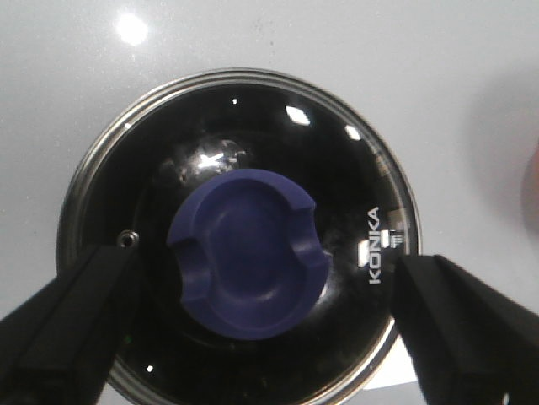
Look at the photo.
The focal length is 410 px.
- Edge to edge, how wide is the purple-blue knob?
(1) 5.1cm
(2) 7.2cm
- (1)
